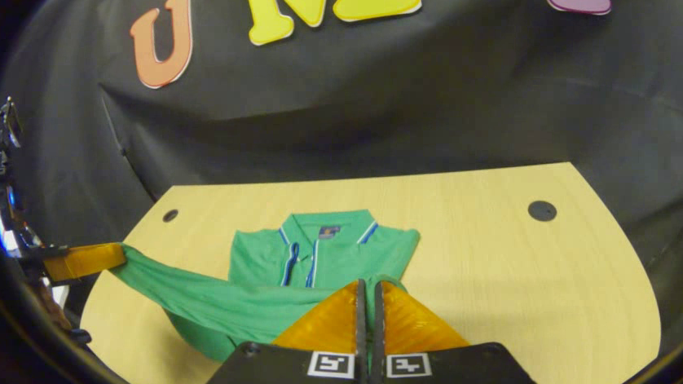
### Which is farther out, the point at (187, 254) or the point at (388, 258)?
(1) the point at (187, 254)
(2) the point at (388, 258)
1

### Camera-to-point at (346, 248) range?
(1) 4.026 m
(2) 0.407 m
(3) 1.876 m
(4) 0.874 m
2

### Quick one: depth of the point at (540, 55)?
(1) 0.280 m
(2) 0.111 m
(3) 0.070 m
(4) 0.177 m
1

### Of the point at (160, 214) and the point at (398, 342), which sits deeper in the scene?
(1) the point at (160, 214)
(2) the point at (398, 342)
1

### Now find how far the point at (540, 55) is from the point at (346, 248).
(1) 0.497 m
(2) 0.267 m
1

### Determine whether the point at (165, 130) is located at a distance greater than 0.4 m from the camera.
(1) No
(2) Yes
2

